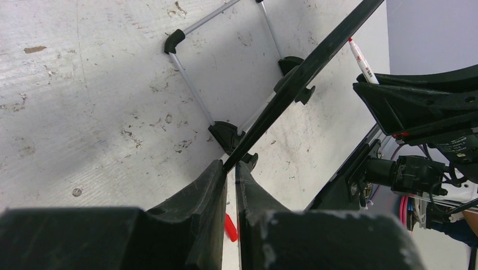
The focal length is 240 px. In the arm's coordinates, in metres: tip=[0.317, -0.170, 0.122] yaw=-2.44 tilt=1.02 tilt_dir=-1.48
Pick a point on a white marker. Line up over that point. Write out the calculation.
White marker: pixel (371, 78)
Spot straight below the gripper: (152, 146)
Gap right in the image: about 0.230 m
Gap up in the image: about 0.074 m
Image right, in the arm's axes = (cos(yaw), sin(yaw)) = (cos(-2.44), sin(-2.44)) = (-0.764, -0.645)
Image up, in the arm's axes = (-sin(yaw), cos(yaw)) = (0.645, -0.764)
Move = gap right * image right + gap up * image up = 0.230 * (-0.764, -0.645) + 0.074 * (0.645, -0.764) = (-0.128, -0.205) m
Goal = tip + move = (0.317, -0.170) + (-0.128, -0.205) = (0.189, -0.375) m
Distance to move = sqrt((-0.128)^2 + (-0.205)^2) = 0.242 m
Already lined up (within 0.02 m)? 0.242 >= 0.02, so no
